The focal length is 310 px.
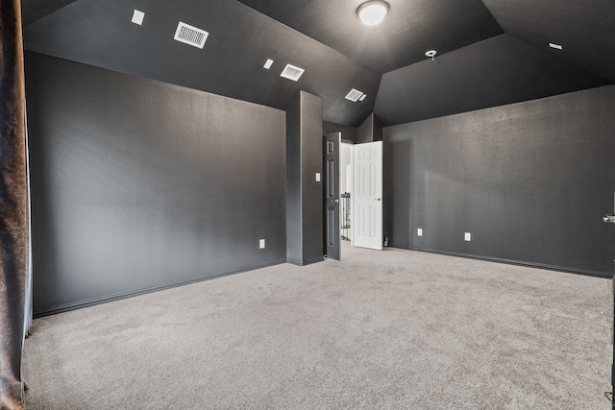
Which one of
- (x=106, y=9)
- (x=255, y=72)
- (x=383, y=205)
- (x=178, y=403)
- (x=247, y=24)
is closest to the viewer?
(x=178, y=403)

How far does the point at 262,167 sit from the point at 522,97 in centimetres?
380

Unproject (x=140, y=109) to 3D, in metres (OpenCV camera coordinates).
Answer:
(-1.74, -0.99, 3.21)

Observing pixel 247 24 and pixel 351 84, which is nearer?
pixel 247 24

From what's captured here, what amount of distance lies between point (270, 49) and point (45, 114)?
7.42ft

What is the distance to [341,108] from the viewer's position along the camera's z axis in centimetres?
517

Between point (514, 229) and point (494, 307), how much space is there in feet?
7.14

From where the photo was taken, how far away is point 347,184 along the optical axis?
28.9 feet

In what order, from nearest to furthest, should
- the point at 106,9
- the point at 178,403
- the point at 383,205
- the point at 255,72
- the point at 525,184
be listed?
the point at 178,403 < the point at 106,9 < the point at 255,72 < the point at 525,184 < the point at 383,205

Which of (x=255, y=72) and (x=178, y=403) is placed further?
(x=255, y=72)

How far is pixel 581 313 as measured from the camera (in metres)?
2.72

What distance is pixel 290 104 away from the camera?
4.52m

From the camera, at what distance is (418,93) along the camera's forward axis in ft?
16.1

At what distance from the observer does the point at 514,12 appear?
9.32 feet

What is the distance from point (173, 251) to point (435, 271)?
3356 mm

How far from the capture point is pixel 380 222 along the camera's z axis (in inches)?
220

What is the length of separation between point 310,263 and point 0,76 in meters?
3.80

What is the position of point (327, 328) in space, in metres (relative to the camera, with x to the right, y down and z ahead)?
(0.15, 0.97, 2.42)

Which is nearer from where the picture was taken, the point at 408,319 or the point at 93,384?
the point at 93,384

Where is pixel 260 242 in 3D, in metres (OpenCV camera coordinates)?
(-0.66, 0.53, 4.34)

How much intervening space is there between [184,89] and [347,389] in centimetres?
339

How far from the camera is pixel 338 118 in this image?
545cm

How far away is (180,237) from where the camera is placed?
3531mm
